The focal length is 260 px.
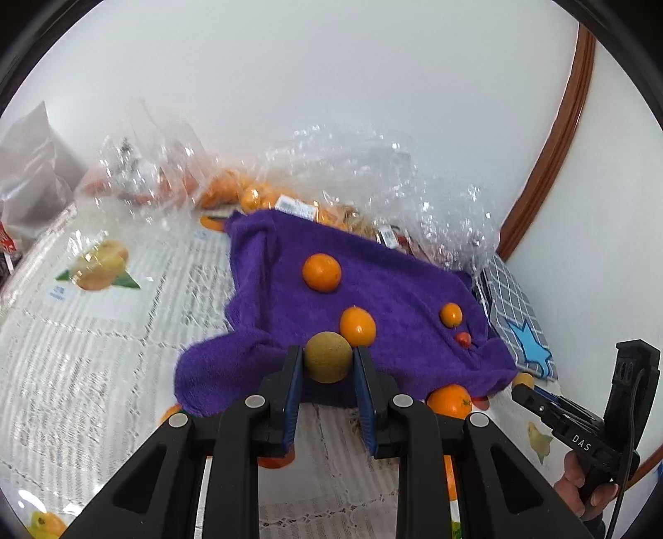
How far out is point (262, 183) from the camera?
339 mm

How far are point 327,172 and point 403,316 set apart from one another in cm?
25.4

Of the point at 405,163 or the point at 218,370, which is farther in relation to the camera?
the point at 405,163

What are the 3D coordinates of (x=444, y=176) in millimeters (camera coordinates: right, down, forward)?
(268, -255, 499)

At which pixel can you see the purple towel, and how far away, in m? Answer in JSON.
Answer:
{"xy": [390, 290], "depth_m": 0.330}

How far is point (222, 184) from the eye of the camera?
12.66 inches

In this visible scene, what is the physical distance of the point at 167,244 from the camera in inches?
8.79

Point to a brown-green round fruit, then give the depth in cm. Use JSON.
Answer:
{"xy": [328, 357], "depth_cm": 11.1}

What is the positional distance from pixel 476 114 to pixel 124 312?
68.9cm

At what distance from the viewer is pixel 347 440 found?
0.157m

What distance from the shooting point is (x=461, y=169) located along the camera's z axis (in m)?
0.494

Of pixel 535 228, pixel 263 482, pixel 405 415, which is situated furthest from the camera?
pixel 535 228

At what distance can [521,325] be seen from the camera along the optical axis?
16.34 inches

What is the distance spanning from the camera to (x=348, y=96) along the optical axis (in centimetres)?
34.9

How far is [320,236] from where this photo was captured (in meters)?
0.317

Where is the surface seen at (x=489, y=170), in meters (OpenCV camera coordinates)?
(0.417, -0.303, 0.507)

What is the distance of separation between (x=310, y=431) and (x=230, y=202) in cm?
31.7

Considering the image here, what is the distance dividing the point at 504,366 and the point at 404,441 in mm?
305

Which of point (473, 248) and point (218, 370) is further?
point (473, 248)
